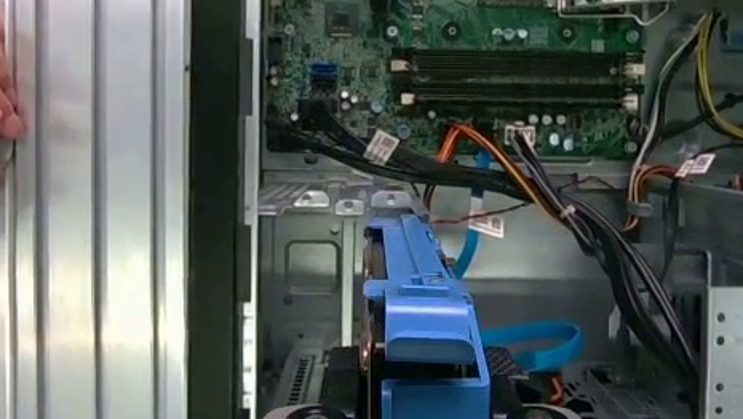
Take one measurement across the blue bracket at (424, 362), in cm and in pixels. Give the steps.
Real size ≈ 2.1 cm
Endpoints: (384, 366), (485, 358)
Size in the image = √((485 − 384)² + (366 − 358)²) = 101 px
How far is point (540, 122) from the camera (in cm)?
40.9
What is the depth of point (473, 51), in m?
0.408
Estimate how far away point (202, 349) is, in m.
0.255
